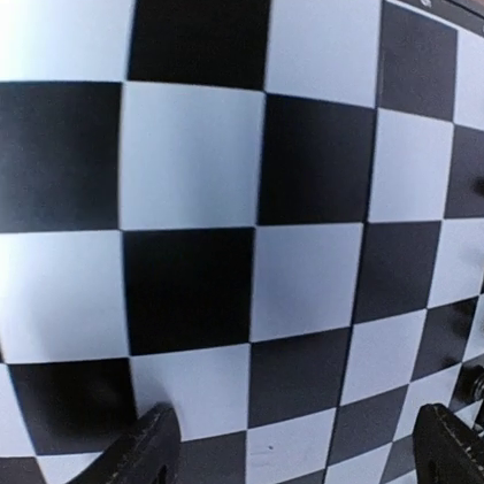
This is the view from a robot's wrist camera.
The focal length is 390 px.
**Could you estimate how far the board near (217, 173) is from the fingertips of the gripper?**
approximately 2.7 in

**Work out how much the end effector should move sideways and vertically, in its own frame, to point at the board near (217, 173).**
0.7 in left, 2.5 in up

